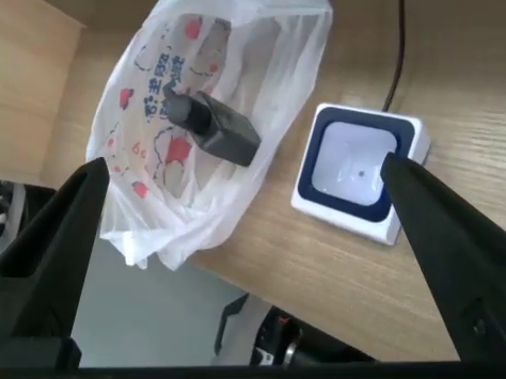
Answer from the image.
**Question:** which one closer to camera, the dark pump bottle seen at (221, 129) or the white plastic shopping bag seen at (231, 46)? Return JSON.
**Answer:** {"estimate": "dark pump bottle"}

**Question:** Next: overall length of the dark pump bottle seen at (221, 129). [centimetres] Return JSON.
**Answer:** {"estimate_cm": 11.1}

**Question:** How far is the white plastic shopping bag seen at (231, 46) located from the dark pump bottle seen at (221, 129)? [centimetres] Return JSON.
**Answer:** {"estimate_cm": 12.4}

